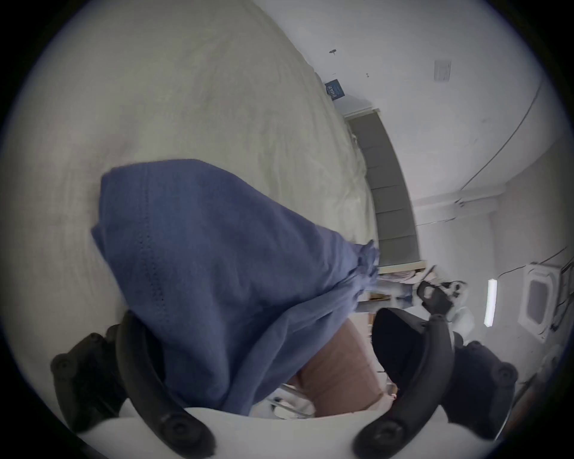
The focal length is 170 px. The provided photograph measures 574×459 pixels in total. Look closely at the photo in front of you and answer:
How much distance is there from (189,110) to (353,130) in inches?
51.59

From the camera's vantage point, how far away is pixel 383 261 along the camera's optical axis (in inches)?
36.02

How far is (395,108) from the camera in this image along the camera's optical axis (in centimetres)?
100.1

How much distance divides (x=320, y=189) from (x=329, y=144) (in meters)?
0.218

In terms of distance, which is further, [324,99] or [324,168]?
[324,99]

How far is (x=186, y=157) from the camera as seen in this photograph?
0.088m

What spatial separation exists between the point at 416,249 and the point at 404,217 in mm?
212

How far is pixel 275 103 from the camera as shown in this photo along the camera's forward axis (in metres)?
0.199

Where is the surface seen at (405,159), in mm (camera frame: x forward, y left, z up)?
(1811, -1597, 958)

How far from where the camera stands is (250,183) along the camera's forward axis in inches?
5.52

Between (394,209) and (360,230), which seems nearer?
(360,230)

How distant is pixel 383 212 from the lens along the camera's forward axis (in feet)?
3.073

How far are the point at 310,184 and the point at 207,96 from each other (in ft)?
0.641

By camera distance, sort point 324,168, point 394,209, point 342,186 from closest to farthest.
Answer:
1. point 324,168
2. point 342,186
3. point 394,209

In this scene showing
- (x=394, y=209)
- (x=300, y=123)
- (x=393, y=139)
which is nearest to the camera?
(x=300, y=123)

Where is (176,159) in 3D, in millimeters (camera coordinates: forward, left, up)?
(82, 67, 43)

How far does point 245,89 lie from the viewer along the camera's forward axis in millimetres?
142

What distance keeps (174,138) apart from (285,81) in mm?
292

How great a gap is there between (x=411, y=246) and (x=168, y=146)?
3.671ft

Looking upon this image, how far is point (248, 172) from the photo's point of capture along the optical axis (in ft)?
0.459

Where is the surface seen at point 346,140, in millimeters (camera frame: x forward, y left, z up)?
(739, -292, 447)

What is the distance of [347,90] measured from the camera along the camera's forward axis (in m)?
0.889

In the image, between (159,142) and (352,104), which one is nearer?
(159,142)
